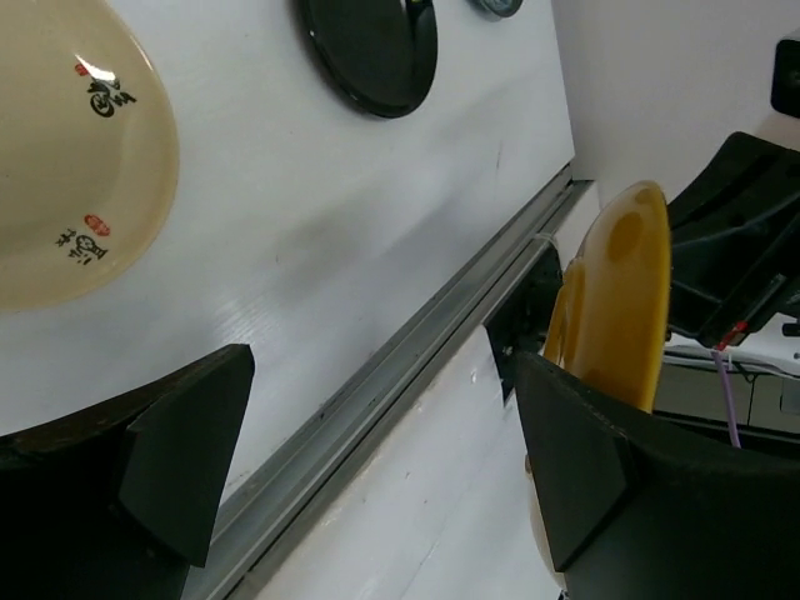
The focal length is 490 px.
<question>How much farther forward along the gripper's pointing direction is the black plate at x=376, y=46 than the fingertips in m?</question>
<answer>~0.306 meters.</answer>
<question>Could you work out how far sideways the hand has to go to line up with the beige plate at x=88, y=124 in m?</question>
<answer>0.142 meters left.</answer>
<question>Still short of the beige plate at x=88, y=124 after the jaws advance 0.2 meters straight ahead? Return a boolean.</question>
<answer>False</answer>
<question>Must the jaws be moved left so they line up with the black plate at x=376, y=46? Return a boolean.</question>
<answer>True</answer>
